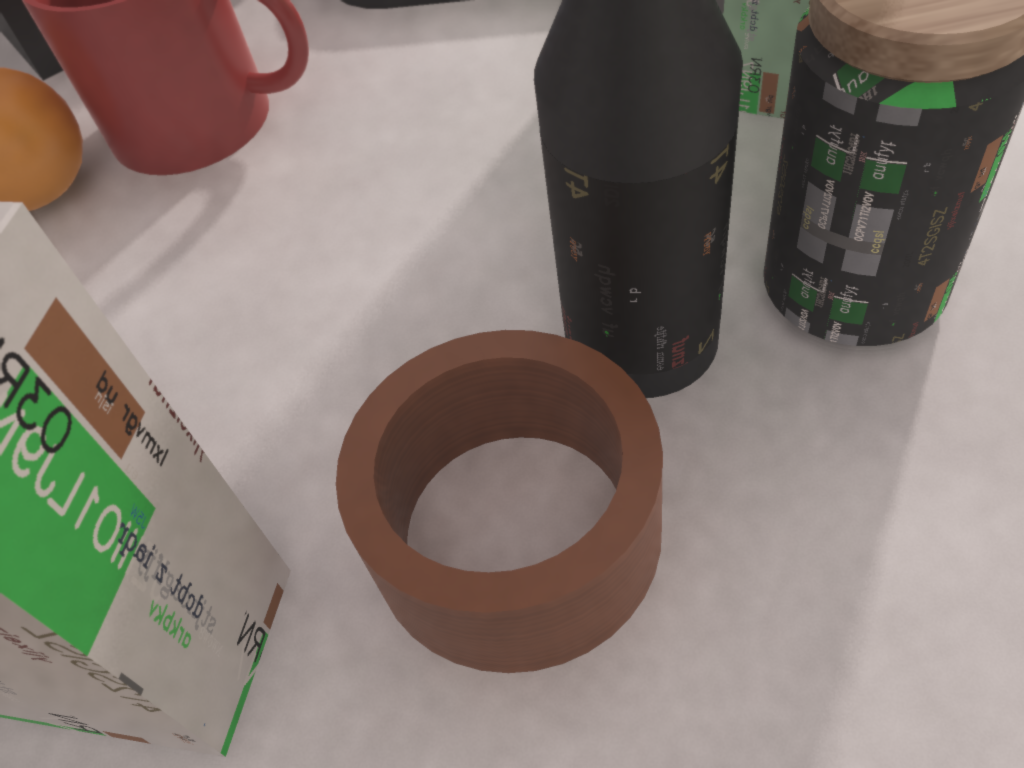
At what distance from the camera does the point at column 50, row 619 appear? No need to be exact. Spell it out.

Twenty centimetres.

What's the camera depth reading for the point at column 4, row 271? No need to be exact. Spell it out.

Eighteen centimetres.

What's farther from the viewpoint: the point at column 25, row 200 or the point at column 357, row 521?

The point at column 25, row 200.

How far from the camera would you say the point at column 600, row 550 is? No need to be exact. Spell it out.

Twenty-six centimetres.

How far is the point at column 398, row 674 away from the point at column 594, row 767? No need to be exact. Spell it out.

Seven centimetres.

What distance separates the point at column 594, row 767 from the camera? No need to be exact. Spell it out.

Twenty-seven centimetres.

I'm wondering how far the point at column 25, row 200 is from the point at column 357, row 521. No need to be exact. Spell it out.

Twenty-seven centimetres.

depth from camera for the point at column 398, row 674
No need to be exact. Spell it out.

Twenty-nine centimetres.

